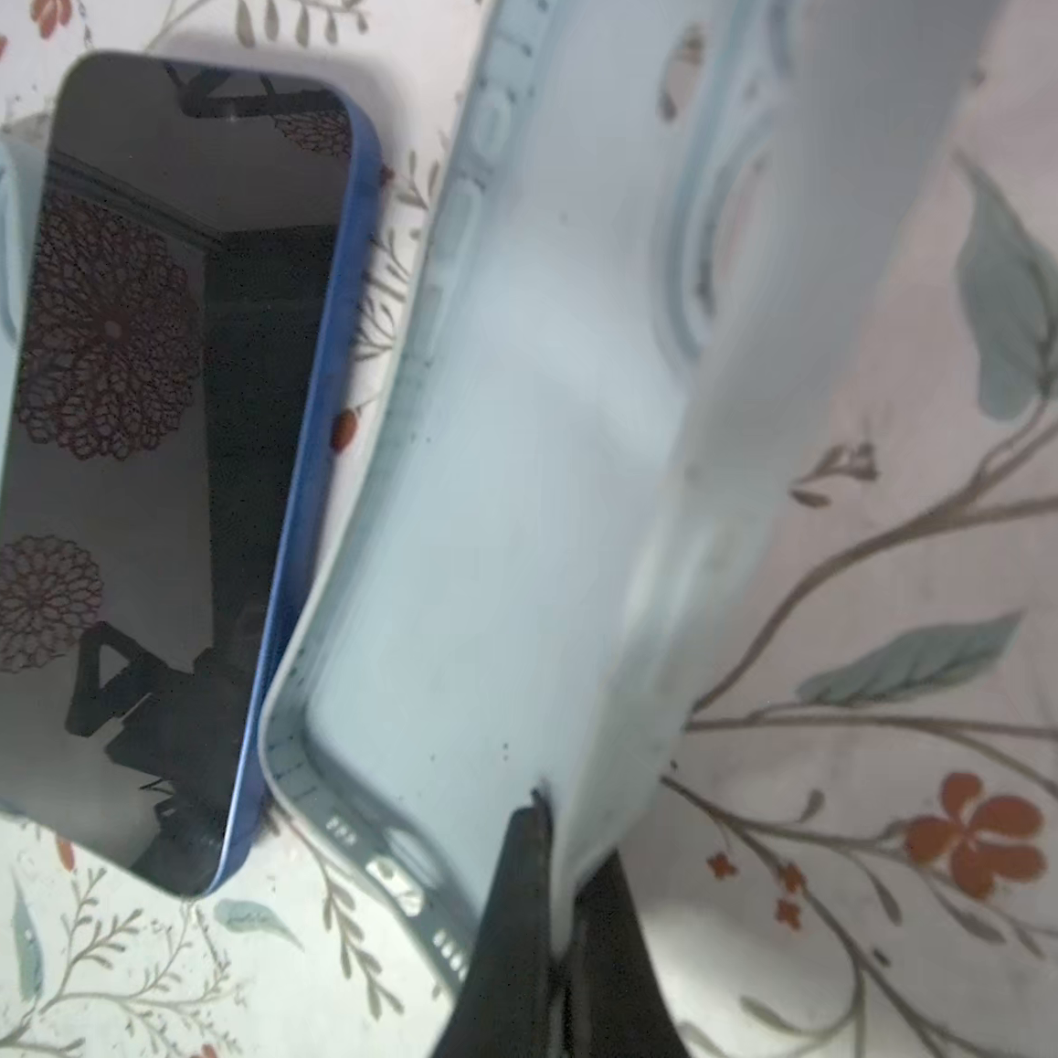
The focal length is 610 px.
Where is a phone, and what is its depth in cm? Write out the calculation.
Position in the image: (211, 176)
Edge pixels: (106, 858), (229, 69)
Apparent size = √((229 − 106)² + (858 − 69)²) = 799 px
True size ≈ 15.9 cm
Distance = focal length × true size ÷ apparent size = 610 × 15.9 ÷ 799 = 12.1 cm
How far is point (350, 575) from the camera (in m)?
0.115
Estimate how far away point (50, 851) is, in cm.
15.6
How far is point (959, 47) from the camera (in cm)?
8.1
